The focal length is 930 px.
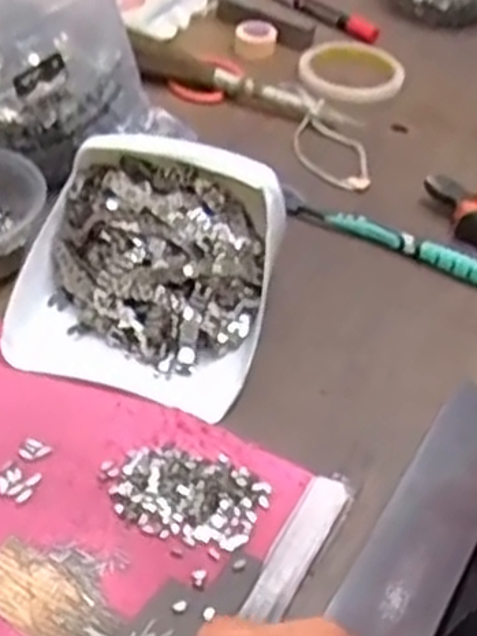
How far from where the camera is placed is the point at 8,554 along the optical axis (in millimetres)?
464

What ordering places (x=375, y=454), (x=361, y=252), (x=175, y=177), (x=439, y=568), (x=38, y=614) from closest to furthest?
(x=38, y=614) < (x=439, y=568) < (x=375, y=454) < (x=175, y=177) < (x=361, y=252)

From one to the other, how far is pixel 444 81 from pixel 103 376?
48.9 centimetres

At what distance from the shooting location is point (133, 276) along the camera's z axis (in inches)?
23.06

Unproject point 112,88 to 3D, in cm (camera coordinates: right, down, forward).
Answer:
(-9.4, -17.1, 68.6)

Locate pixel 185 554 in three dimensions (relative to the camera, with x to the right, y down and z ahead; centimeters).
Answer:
(-2.7, 12.0, 47.5)

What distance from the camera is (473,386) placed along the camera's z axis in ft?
1.95

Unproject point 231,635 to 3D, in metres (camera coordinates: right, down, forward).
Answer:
(-0.003, 0.131, 0.389)

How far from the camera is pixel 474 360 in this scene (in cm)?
61.0

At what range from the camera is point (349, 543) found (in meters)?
0.51

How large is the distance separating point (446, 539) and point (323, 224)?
27.7 cm

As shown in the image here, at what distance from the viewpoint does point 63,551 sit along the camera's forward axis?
0.47 meters

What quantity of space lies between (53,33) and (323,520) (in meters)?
0.43

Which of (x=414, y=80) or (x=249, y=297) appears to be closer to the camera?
(x=249, y=297)

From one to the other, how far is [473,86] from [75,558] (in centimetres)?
62.1

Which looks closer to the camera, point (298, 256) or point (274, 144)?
point (298, 256)

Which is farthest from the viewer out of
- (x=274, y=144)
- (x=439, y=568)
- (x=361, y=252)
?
(x=274, y=144)

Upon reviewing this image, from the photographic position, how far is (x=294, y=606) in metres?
0.48

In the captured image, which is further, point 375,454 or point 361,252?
point 361,252

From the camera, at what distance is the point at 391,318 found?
0.64 m

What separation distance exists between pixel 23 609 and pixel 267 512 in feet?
0.44

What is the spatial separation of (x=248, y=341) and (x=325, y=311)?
0.253ft

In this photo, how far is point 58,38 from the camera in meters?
0.70
